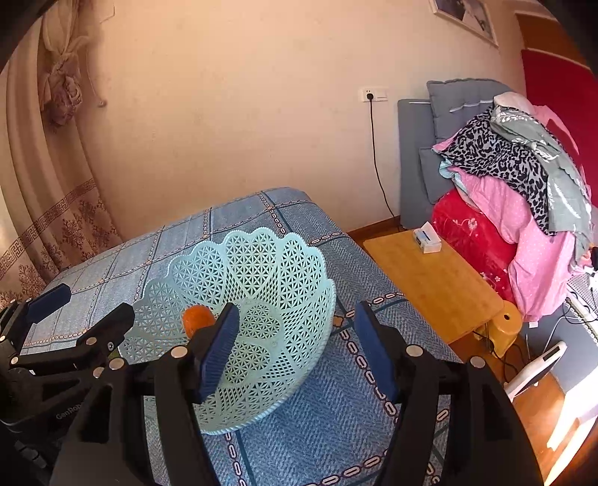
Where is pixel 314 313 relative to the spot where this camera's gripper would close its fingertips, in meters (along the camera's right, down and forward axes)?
(0.013, 0.018, 0.056)

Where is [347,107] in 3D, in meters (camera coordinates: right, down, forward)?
(0.271, -0.738, 1.042)

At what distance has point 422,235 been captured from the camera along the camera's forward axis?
3.018 ft

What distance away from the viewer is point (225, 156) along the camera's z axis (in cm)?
101.2

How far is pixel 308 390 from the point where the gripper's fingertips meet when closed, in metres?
0.083

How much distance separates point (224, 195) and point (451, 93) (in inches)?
55.62

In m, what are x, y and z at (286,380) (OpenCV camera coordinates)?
(-0.008, 0.097, 0.148)

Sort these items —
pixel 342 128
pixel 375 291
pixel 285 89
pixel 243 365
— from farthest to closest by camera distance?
1. pixel 342 128
2. pixel 285 89
3. pixel 375 291
4. pixel 243 365

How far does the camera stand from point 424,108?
102.1cm

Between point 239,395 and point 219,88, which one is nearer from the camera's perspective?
point 239,395

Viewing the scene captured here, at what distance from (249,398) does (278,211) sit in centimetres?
30.5

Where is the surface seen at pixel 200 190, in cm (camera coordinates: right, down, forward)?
(-48.1, -28.3, 105.7)

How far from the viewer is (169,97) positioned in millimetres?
769

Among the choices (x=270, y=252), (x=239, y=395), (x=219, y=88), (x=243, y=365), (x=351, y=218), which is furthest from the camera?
(x=351, y=218)

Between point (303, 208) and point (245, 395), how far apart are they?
0.312 m

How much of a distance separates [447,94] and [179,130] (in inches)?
56.35

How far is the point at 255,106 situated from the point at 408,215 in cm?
114.9

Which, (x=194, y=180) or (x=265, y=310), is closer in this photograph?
(x=265, y=310)

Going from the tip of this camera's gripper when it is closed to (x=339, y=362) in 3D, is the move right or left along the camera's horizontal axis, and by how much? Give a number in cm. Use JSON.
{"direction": "right", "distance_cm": 3.5}

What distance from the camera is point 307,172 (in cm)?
117.9

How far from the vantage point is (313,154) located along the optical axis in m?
1.133

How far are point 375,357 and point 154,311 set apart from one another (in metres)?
0.236

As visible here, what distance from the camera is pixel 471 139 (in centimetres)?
87.4

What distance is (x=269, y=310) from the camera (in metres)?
0.229

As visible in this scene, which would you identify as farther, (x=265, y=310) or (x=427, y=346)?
(x=265, y=310)

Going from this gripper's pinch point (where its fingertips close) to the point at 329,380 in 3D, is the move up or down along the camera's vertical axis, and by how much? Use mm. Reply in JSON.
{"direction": "down", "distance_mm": 71}

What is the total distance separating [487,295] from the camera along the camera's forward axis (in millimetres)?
633
